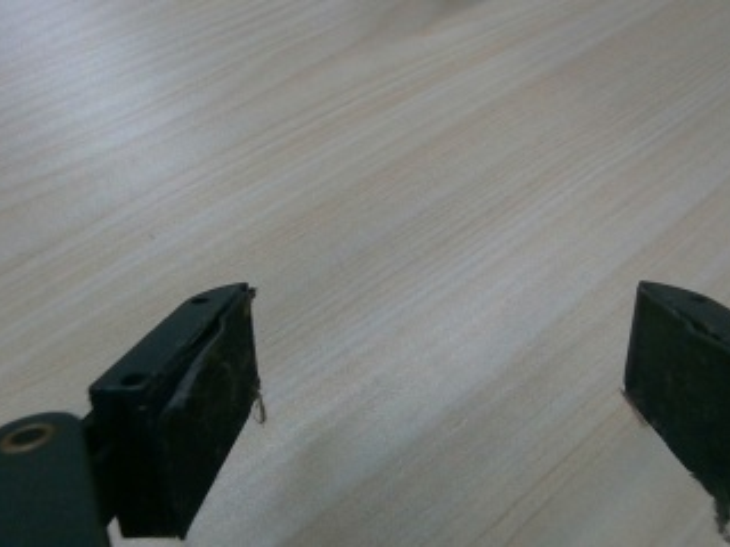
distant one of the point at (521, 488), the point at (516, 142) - the point at (516, 142)
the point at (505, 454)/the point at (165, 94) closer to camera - the point at (505, 454)
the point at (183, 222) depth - 167 mm
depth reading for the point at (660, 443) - 122 mm
